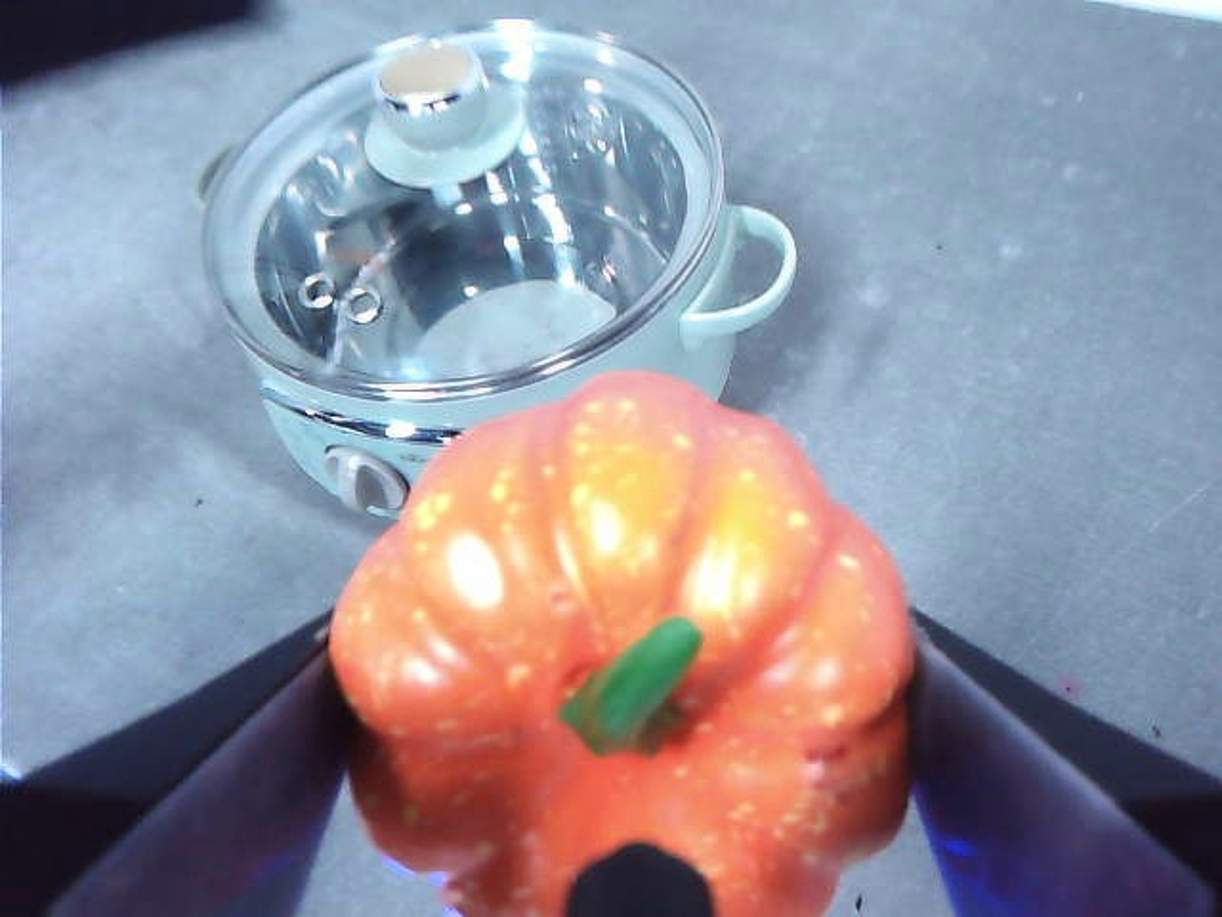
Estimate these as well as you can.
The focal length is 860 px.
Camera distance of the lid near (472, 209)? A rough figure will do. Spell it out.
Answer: fifty centimetres
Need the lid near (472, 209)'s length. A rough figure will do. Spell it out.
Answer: twenty-four centimetres
